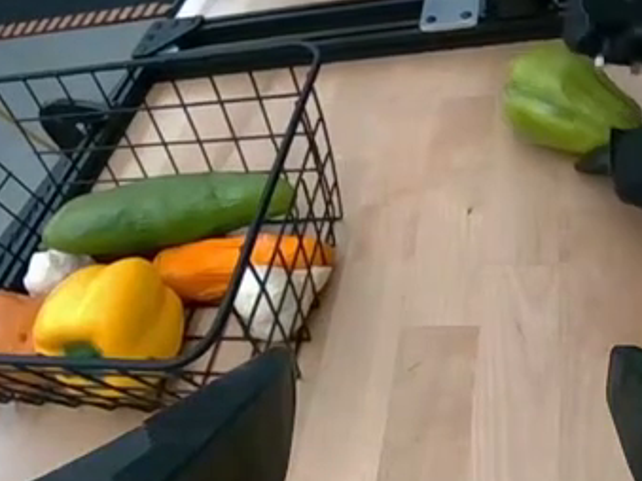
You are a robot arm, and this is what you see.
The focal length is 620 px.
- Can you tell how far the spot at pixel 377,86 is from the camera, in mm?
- 539 millimetres
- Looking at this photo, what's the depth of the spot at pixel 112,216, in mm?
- 416 millimetres
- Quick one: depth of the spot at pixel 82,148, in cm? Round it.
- 58 centimetres
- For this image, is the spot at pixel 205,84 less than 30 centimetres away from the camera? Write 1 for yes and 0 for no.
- 0
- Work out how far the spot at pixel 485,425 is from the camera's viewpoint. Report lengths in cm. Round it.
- 31 centimetres
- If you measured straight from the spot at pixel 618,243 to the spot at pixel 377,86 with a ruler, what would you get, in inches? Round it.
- 10 inches
